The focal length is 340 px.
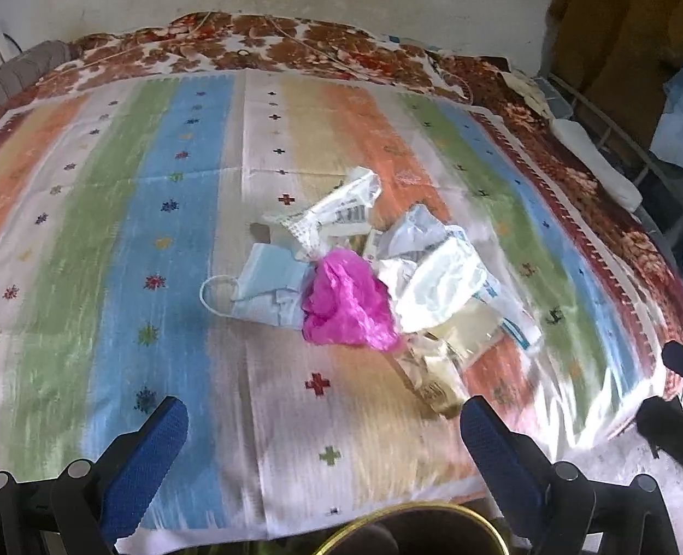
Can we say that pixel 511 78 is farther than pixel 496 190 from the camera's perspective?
Yes

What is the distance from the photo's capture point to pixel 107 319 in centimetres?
25.4

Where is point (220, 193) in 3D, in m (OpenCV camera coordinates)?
(-0.147, -0.106, 0.386)

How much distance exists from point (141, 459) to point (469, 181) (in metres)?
0.603

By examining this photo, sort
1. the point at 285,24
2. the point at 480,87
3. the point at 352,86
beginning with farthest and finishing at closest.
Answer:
the point at 480,87, the point at 285,24, the point at 352,86

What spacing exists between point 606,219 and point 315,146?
701 mm

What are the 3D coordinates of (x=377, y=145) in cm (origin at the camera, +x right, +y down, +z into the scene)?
(6.2, -22.7, 54.1)

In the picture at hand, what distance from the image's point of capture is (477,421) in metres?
0.096

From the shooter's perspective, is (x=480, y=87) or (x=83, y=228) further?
(x=480, y=87)

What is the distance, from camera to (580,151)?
2.674 feet

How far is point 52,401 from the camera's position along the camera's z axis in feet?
0.630

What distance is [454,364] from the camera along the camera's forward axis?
0.876 feet

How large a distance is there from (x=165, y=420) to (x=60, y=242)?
0.351 m

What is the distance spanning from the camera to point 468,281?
0.307 metres

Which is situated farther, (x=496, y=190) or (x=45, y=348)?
(x=496, y=190)

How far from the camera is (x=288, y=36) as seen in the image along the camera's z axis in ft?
2.671

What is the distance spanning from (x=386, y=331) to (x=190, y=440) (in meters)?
0.171

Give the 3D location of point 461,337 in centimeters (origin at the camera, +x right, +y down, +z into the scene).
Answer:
(10.4, 5.0, 27.4)

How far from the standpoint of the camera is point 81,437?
0.186 m

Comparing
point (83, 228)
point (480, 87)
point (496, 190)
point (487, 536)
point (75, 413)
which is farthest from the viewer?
point (480, 87)

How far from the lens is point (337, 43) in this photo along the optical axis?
2.769ft

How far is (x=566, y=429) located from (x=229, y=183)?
1.702 ft

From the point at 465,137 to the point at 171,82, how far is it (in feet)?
2.186
